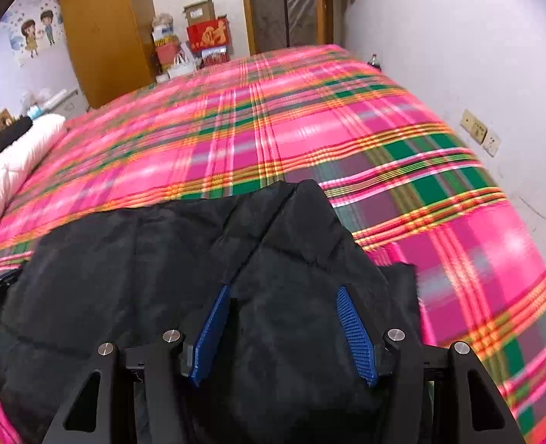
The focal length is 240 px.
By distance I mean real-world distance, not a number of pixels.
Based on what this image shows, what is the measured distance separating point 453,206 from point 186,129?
0.48m

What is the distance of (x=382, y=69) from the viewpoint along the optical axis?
1.35 m

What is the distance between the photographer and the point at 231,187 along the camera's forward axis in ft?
0.97

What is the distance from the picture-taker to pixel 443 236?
0.18m

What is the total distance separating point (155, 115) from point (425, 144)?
0.64m

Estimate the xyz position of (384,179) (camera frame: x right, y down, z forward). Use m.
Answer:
(0.124, -0.049, 0.240)

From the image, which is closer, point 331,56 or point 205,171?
point 205,171

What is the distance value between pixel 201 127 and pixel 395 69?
1.48m

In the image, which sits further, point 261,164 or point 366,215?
point 261,164

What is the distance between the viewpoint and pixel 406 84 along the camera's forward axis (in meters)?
1.13

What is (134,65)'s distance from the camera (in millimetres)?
1514

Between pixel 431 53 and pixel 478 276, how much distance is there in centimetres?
130.3

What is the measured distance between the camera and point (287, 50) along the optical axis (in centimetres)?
76.7

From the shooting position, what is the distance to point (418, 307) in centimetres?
14.5

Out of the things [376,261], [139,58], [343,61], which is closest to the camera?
[376,261]

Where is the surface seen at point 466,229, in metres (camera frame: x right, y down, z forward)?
(0.185, 0.006, 0.170)

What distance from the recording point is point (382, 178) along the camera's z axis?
9.49 inches

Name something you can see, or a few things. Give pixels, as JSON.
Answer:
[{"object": "fabric", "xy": [296, 218]}, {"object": "white wall carrying sockets", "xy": [489, 81]}]
